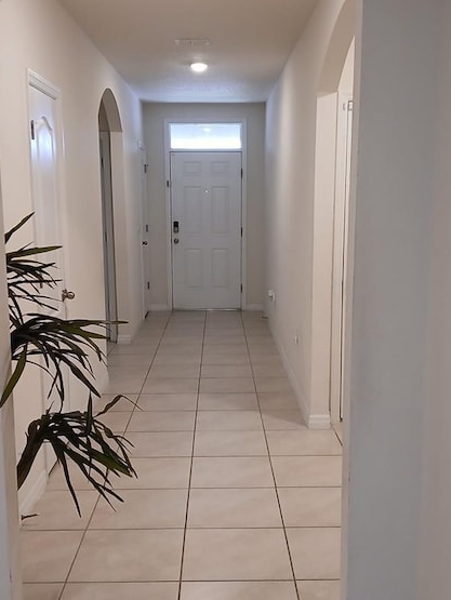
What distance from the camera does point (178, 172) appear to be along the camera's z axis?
309 inches

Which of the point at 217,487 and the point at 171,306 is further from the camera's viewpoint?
the point at 171,306

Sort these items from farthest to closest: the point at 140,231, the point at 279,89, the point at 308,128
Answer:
the point at 140,231
the point at 279,89
the point at 308,128

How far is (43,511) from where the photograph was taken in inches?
119

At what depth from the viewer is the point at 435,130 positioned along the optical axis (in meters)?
1.76

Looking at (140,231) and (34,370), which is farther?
(140,231)

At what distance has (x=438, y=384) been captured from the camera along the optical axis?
1735 mm

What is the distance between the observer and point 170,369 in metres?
5.39

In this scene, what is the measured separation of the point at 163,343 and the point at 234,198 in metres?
2.36

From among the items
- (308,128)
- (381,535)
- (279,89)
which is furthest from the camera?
(279,89)

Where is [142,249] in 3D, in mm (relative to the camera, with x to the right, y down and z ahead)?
(-944, -573, 7506)

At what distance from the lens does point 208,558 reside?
2.60 m

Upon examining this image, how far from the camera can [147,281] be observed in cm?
798

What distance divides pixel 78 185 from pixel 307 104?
4.91 ft

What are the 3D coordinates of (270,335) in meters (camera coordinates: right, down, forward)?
(0.45, 0.36, 6.60)

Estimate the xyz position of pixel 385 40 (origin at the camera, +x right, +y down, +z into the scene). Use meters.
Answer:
(0.42, -0.68, 1.74)

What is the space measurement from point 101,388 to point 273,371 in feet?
4.57

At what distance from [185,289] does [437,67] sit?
649 cm

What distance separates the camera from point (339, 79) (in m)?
3.67

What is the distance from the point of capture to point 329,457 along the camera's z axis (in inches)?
141

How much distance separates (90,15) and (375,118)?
272 centimetres

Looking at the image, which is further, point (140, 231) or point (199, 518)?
point (140, 231)

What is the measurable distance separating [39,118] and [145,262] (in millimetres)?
4562
